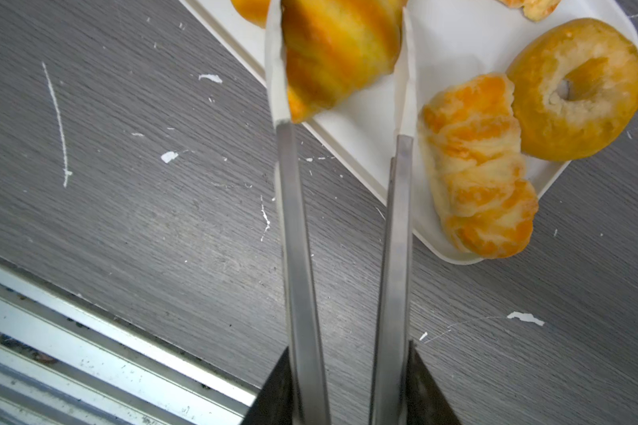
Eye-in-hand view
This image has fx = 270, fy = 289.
Q1. Were the photo printed and hung upside down on a wall, which of the bagel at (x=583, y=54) or the croissant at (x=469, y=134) would be seen nearer the floor?
A1. the bagel

Q2. Seen by the camera, which item is not farther left, the bagel or the croissant?
A2. the bagel

Q3. Reading the image line by line, starting at the top like a page of text, which of the croissant or the bagel comes earlier?
A3. the bagel

Q4. Picture this frame reflected across its vertical center line. On which side of the croissant, right or left, does the bagel land?
A4. left

Q5. If a printed copy of the photo were rotated by 180 degrees twice, where would the tray at (x=472, y=34) be, left or right?
A5. right

